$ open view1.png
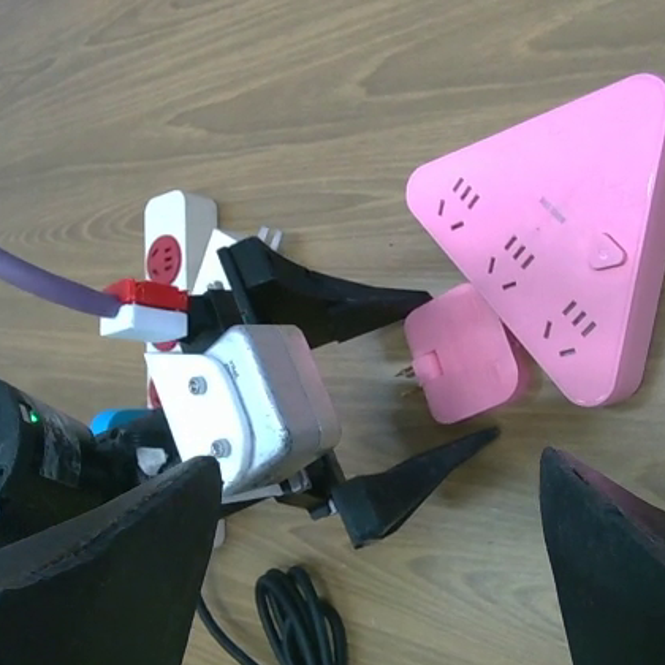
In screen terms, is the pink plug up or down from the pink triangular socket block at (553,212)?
down
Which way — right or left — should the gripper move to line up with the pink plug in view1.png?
right
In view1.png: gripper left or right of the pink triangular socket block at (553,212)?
left
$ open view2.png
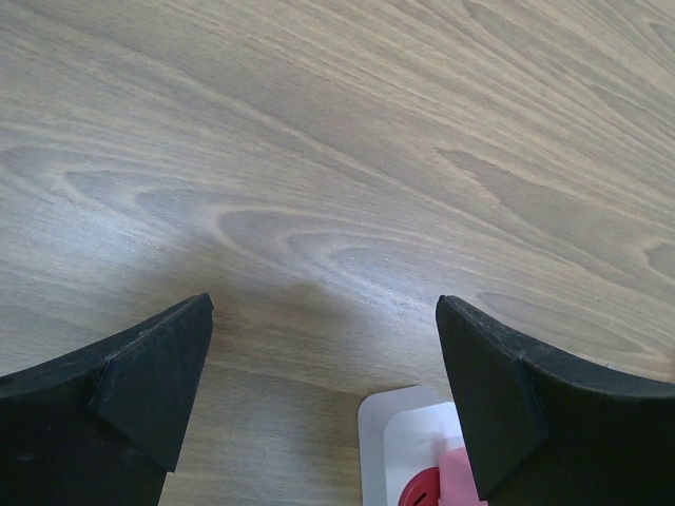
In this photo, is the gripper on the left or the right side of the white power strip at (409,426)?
left
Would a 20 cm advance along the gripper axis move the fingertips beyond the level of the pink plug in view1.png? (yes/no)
yes
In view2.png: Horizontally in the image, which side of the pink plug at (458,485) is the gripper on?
left
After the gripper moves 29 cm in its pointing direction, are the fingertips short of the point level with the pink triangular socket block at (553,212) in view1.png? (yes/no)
no
